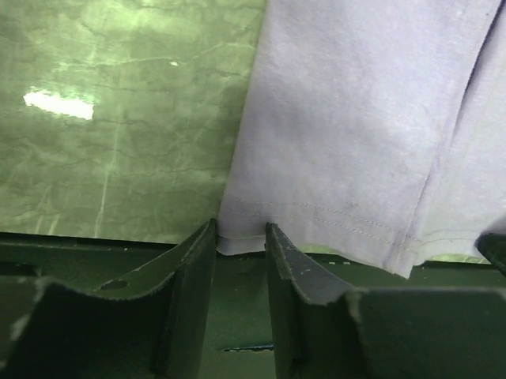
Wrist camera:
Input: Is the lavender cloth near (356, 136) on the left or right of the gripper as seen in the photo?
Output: Right.
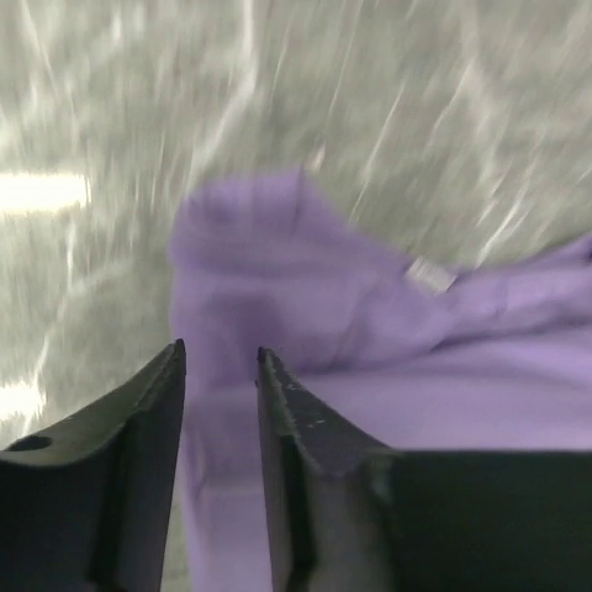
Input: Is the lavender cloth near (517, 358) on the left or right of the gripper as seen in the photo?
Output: Right.
